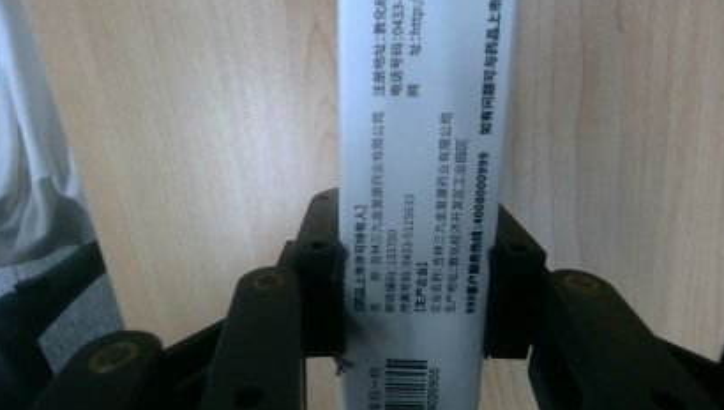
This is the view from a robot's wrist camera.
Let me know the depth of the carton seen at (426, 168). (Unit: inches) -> 2.8 in
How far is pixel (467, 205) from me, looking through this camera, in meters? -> 0.074 m
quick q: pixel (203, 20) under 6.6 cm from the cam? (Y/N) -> N
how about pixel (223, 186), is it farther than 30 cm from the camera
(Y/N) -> N
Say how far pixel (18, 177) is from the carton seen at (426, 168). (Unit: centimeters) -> 26.6 cm
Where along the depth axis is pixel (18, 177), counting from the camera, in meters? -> 0.226 m
